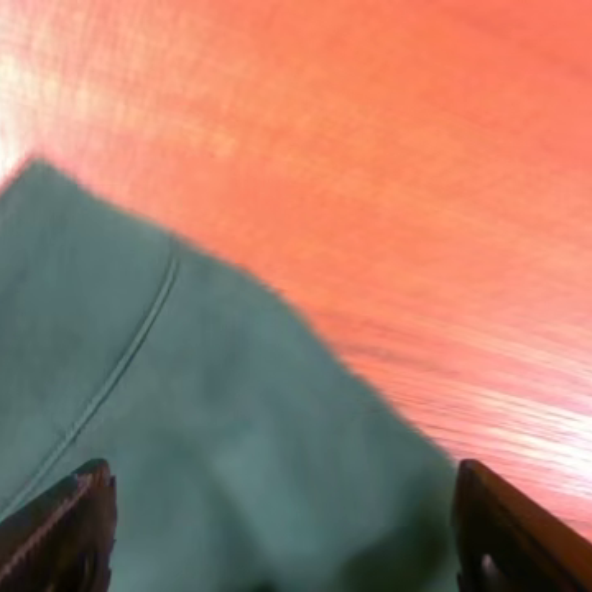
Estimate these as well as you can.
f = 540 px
Prompt: Tell me how far the end effector's fingertips are from the dark green garment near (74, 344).
Response: about 0.084 m

